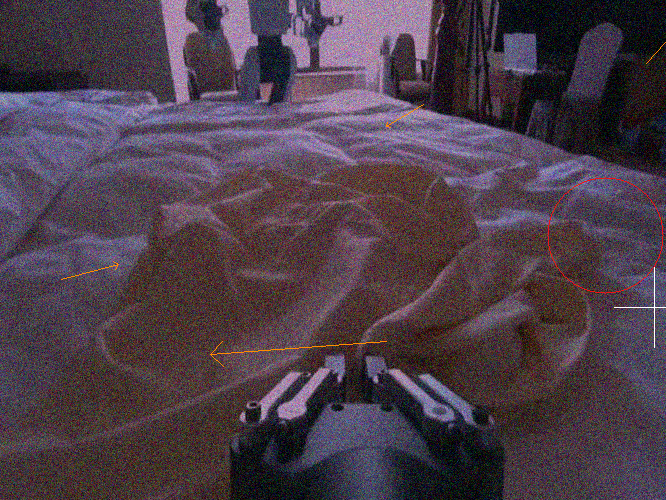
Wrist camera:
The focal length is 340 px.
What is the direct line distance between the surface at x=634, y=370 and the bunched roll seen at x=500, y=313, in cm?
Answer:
10.8 cm.
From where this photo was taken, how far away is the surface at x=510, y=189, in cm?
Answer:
56.9 cm.
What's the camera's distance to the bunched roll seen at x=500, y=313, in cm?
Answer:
27.2 cm.
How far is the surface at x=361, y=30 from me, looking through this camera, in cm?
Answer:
469.7 cm.
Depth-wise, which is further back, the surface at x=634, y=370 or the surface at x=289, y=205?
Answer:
The surface at x=289, y=205.
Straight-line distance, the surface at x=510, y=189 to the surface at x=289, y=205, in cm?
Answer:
38.2 cm.
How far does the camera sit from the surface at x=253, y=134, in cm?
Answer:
90.9 cm.
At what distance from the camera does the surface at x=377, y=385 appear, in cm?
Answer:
16.3 cm.
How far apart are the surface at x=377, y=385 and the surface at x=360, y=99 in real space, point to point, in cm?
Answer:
141.2 cm.
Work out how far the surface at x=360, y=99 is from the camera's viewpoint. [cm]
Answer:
146.1 cm.
